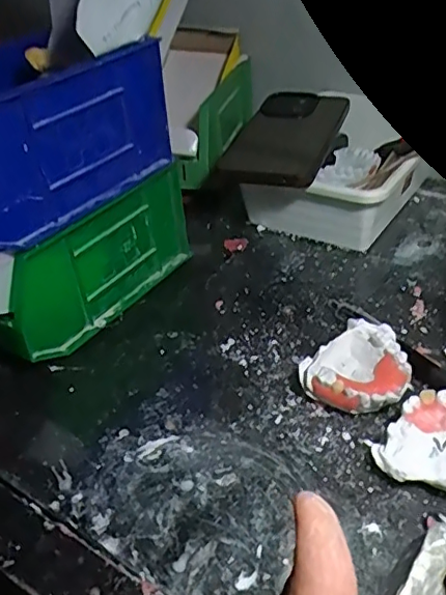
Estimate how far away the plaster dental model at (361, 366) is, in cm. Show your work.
Endpoints: (297, 369), (411, 369)
Real span ≈ 6.9 cm
Span in the image = 411 - 297 = 114 px
Focal length ≈ 590 px
Depth = focal length * real span / span in the image = 590 * 6.9 / 114 = 35.7 cm
